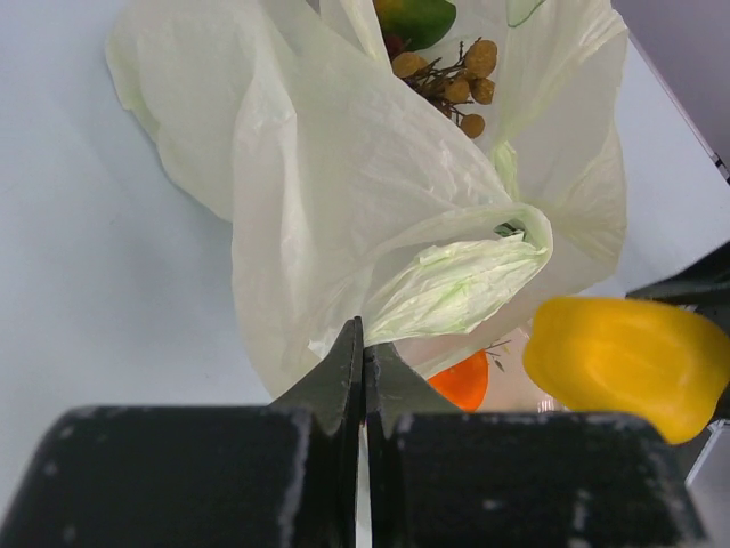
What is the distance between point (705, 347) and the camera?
0.211m

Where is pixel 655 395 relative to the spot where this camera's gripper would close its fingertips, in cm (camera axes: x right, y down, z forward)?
(13.7, 3.9, 5.9)

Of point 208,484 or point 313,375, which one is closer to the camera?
point 208,484

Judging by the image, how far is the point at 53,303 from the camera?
0.315 metres

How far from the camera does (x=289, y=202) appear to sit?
237mm

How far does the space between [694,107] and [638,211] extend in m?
0.236

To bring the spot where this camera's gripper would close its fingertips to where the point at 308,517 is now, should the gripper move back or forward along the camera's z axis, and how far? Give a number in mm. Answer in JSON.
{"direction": "back", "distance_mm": 108}

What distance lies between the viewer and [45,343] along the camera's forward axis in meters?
0.309

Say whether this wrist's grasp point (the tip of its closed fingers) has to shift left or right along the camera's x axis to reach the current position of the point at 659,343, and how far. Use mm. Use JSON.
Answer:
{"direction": "right", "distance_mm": 142}

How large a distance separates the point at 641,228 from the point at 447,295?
492 millimetres

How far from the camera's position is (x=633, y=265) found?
1.686ft

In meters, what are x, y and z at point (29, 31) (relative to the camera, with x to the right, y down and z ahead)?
(-0.248, -0.178, 0.341)

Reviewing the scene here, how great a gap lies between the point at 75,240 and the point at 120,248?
2.9cm

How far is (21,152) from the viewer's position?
32.5cm

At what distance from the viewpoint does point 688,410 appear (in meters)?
0.206

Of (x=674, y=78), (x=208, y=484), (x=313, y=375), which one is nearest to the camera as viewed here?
(x=208, y=484)

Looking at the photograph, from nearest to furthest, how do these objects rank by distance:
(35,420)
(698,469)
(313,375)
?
(313,375) → (35,420) → (698,469)

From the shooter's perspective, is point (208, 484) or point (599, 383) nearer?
point (208, 484)

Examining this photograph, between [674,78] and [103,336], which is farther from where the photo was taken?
[674,78]

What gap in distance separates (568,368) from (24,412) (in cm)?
33.3

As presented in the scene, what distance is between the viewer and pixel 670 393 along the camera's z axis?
20.8 cm

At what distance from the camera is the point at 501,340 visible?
42.6 centimetres

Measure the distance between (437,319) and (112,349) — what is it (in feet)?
0.894

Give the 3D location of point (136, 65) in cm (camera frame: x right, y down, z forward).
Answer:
(-16.5, -15.0, 33.1)

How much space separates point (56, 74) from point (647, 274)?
0.602m

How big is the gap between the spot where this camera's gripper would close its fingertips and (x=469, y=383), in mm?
225

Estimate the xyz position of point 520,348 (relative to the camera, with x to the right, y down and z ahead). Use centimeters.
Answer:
(14.9, 7.2, 43.3)
